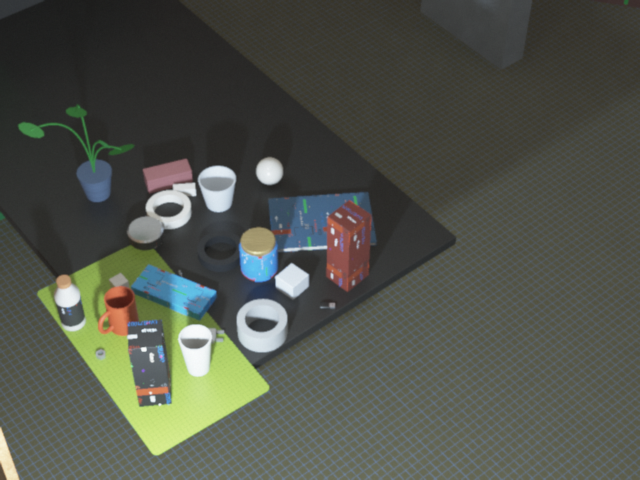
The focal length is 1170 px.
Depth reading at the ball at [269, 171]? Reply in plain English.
In camera coordinates, the ball at [269, 171] has a depth of 2.87 metres.
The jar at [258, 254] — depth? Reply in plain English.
The camera is separated from the jar at [258, 254] by 2.63 metres.
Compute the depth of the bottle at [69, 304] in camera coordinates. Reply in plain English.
The picture puts the bottle at [69, 304] at a depth of 2.54 metres.
